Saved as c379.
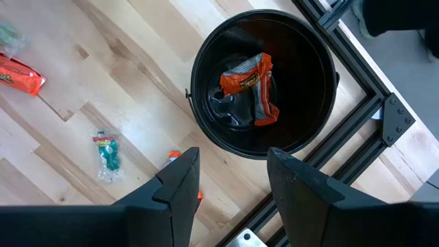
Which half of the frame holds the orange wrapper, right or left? Left.
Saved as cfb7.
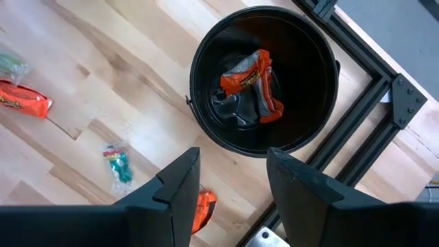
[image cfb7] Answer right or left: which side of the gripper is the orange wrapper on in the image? Left.
